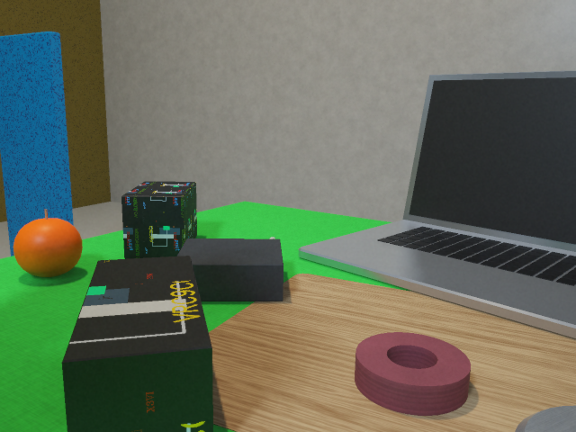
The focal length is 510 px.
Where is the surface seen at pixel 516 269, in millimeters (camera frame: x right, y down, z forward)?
(237, 56, 532)

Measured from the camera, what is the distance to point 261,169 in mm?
3625

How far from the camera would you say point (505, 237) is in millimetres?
663

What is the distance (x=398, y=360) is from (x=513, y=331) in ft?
0.42

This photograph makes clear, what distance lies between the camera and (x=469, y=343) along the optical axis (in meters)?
0.39

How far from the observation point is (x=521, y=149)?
0.66m

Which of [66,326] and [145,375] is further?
[66,326]

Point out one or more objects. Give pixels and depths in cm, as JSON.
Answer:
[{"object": "laptop", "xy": [483, 202], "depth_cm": 68.5}]

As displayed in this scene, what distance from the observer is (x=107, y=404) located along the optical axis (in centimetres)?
24.2

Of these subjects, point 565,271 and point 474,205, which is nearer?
point 565,271

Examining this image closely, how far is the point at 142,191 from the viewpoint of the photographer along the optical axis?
1.976ft

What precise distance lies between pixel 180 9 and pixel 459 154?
3.49 m

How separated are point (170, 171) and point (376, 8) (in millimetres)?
1984

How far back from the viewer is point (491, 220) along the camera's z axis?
67.6cm

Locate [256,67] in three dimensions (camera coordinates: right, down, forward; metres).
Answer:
(-0.212, -1.019, 3.498)

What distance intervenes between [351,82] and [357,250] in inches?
108.27

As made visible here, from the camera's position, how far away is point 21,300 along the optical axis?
460 mm
